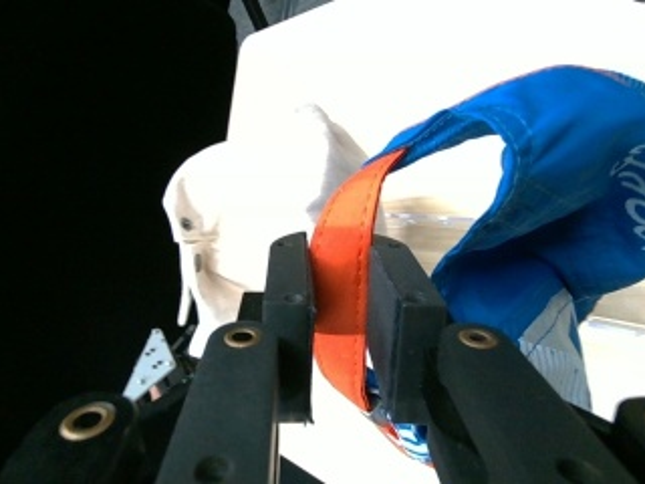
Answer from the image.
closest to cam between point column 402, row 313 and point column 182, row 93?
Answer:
point column 402, row 313
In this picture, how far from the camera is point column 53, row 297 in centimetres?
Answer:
105.7
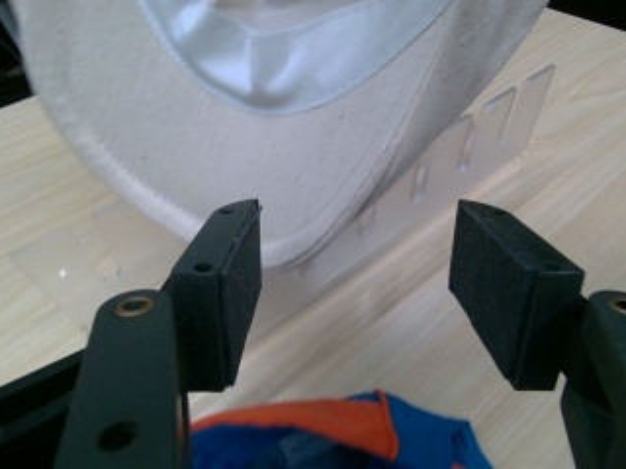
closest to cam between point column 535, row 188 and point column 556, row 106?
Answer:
point column 535, row 188
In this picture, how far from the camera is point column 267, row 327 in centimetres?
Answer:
22.2
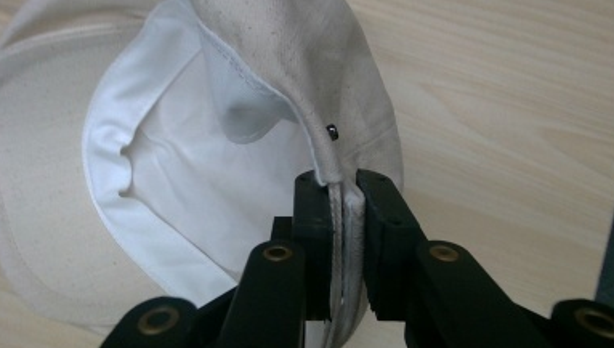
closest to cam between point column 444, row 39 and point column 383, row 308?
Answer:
point column 383, row 308
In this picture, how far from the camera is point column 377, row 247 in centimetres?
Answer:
7.9
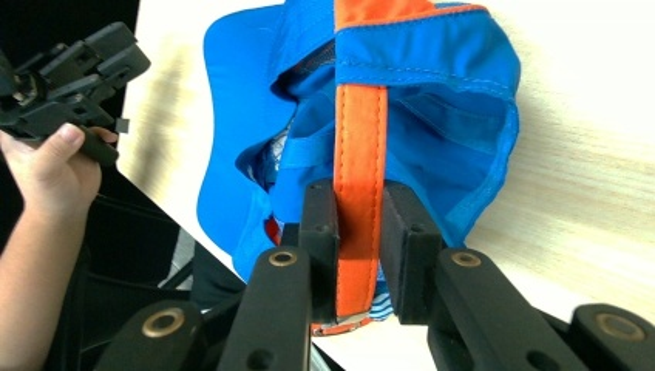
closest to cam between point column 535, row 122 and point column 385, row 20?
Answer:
point column 385, row 20
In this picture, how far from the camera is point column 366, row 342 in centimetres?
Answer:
18.8
